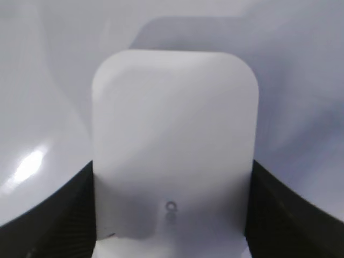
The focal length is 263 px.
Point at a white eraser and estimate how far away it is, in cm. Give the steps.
Pixel: (174, 139)
Edge pixels: (93, 154), (253, 154)
Size in pixels = 253 - 93 = 160 px
Physical size ≈ 6.0 cm
Depth = focal length × physical size / size in pixels = 263 × 6.0 / 160 = 9.9 cm
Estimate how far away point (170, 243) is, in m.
0.107
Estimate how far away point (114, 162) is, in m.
0.100
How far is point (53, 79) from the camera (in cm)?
13.6
